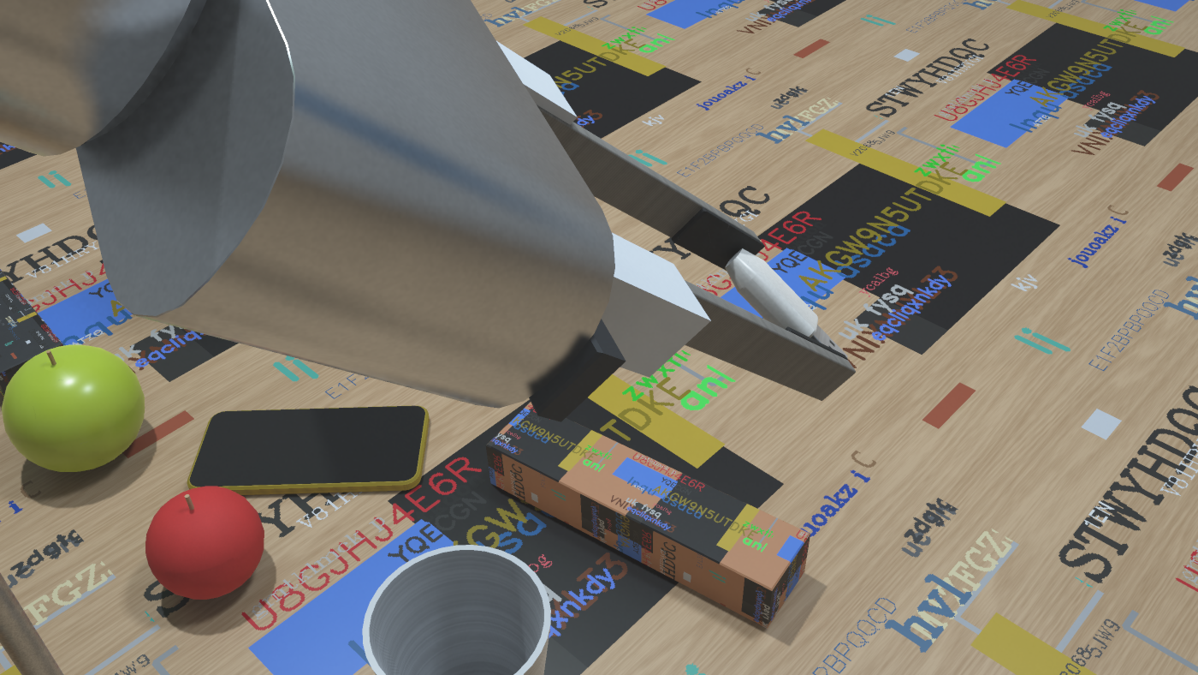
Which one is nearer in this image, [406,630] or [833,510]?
[406,630]

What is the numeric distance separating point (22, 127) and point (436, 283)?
0.049m

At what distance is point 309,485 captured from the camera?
671mm

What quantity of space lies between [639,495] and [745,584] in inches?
3.16

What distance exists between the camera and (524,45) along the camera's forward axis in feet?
3.742

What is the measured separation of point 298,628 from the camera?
60.1 cm

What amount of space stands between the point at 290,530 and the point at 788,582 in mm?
296

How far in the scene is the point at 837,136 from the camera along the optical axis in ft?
3.230

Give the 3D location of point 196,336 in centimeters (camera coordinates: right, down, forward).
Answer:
(-29.4, -0.1, 79.5)

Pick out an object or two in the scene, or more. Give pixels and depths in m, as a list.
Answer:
- phone (312, 450): 0.693 m
- box (651, 513): 0.611 m

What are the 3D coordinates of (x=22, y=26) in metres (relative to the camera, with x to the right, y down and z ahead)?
(-0.058, -0.031, 0.109)

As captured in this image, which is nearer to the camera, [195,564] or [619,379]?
[195,564]

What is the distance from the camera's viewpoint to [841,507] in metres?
0.657

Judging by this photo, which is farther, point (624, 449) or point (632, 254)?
point (624, 449)

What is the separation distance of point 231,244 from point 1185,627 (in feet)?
2.031

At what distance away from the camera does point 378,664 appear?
1.587ft

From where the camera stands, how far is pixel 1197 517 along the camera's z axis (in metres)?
0.644

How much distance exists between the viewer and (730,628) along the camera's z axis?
59.4cm
